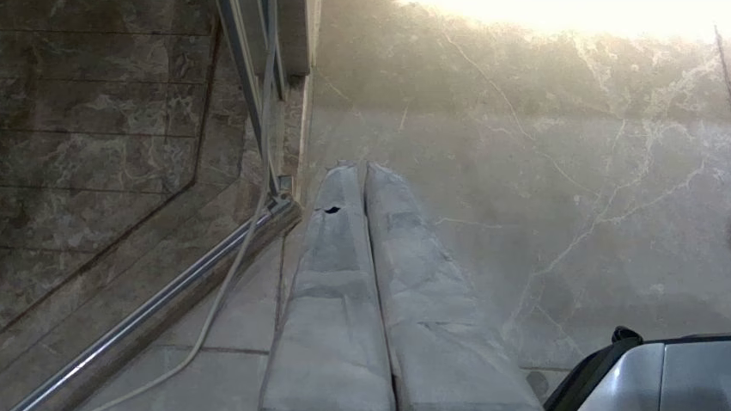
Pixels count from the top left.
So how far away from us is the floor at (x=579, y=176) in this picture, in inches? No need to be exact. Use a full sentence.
The range from the camera to the floor at (x=579, y=176) is 28 inches.

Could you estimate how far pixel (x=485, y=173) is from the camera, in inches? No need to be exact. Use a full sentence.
By my estimate, pixel (x=485, y=173) is 28 inches from the camera.

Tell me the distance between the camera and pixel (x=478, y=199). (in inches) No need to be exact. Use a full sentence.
Along the camera's viewing axis, pixel (x=478, y=199) is 27 inches out.

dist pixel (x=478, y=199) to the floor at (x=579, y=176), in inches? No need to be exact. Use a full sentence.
The Euclidean distance from pixel (x=478, y=199) to the floor at (x=579, y=176) measures 5 inches.

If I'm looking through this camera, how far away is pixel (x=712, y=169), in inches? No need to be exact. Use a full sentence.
Pixel (x=712, y=169) has a depth from the camera of 29 inches.

